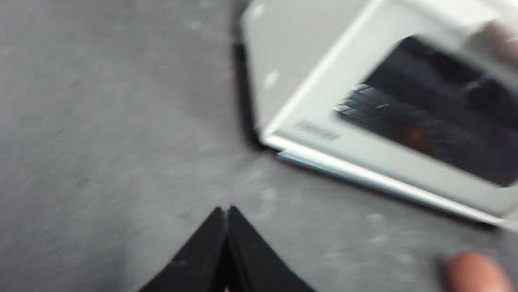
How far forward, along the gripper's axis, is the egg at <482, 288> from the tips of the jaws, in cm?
about 18.4 centimeters
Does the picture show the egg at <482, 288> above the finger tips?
no
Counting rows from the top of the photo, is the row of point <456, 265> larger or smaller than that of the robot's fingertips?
larger
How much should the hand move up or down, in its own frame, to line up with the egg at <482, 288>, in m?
0.195 meters down
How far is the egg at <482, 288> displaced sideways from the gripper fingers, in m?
0.218 meters to the right
